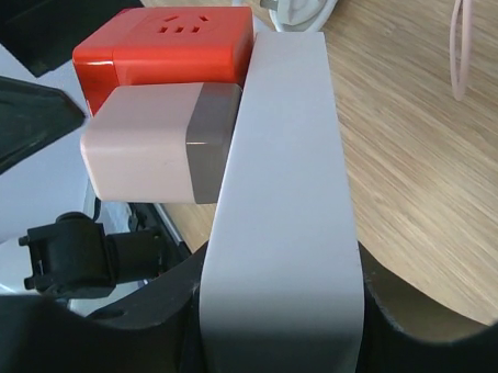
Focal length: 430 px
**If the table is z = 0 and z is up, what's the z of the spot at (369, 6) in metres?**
0.000

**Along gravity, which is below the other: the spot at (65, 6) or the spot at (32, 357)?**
spot at (65, 6)

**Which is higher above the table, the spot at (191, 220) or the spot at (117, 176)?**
spot at (117, 176)

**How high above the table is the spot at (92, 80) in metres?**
0.188

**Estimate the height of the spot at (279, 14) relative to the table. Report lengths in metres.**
0.043

